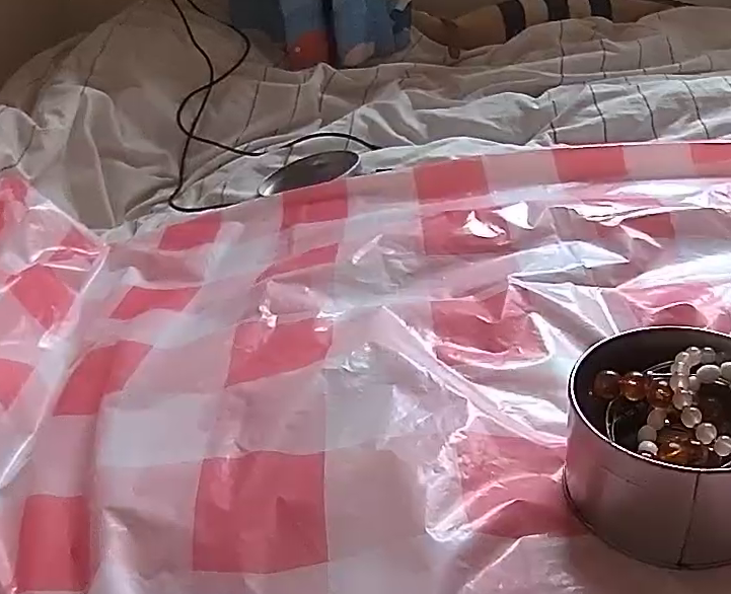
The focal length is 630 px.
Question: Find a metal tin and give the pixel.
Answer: (686, 500)

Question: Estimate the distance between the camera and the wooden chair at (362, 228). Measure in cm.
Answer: not in frame

